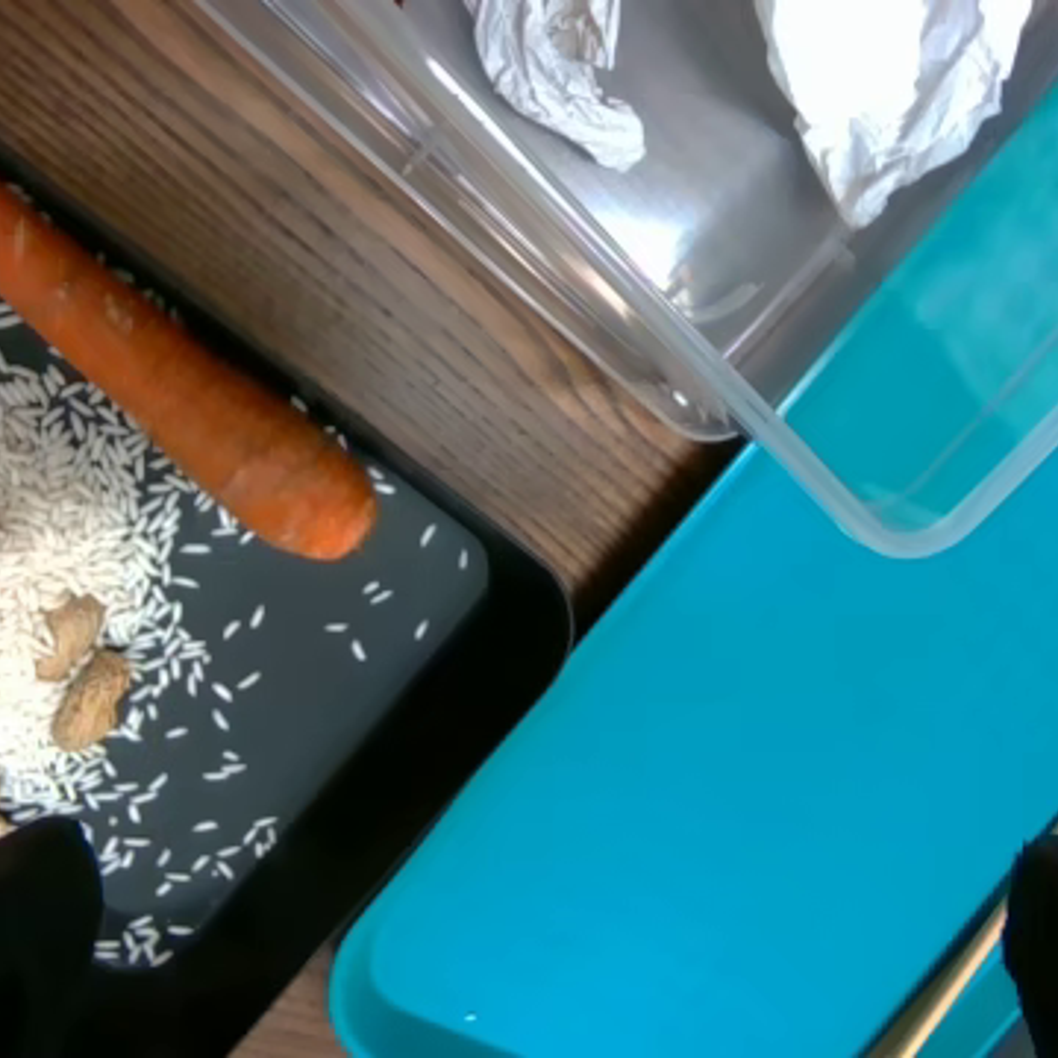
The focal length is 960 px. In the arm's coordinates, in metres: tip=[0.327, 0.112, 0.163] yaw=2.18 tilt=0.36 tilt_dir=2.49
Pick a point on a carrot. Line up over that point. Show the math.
Carrot: at (221, 424)
Spot straight below the gripper: (344, 478)
Offset right in the image ≈ -0.025 m
Offset up in the image ≈ 0.013 m
Image right, in the arm's axes = (cos(yaw), sin(yaw)) = (cos(2.18), sin(2.18)) = (-0.572, 0.820)
Image up, in the arm's axes = (-sin(yaw), cos(yaw)) = (-0.820, -0.572)
Move = offset right × image right + offset up × image up = -0.025 × (-0.572, 0.820) + 0.013 × (-0.820, -0.572) = (0.004, -0.028) m
Goal = tip + move = (0.327, 0.112) + (0.004, -0.028) = (0.331, 0.084) m
Length of the move = √(0.004² + (-0.028)²) = 0.028 m
Already lined up (within 0.02 m)? 0.028 ≥ 0.02, so no
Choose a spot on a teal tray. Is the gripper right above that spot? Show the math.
Teal tray: at (700, 880)
Spot straight below the gripper: (344, 478)
Offset right in the image ≈ 0.119 m
Offset up in the image ≈ -0.170 m
Image right, in the arm's axes = (cos(yaw), sin(yaw)) = (cos(2.18), sin(2.18)) = (-0.572, 0.820)
Image up, in the arm's axes = (-sin(yaw), cos(yaw)) = (-0.820, -0.572)
Move = offset right × image right + offset up × image up = 0.119 × (-0.572, 0.820) + (-0.170) × (-0.820, -0.572) = (0.071, 0.195) m
Goal = tip + move = (0.327, 0.112) + (0.071, 0.195) = (0.398, 0.307) m
Length of the move = √(0.071² + 0.195²) = 0.208 m
Lined up (within 0.02 m)? 0.208 ≥ 0.02, so no
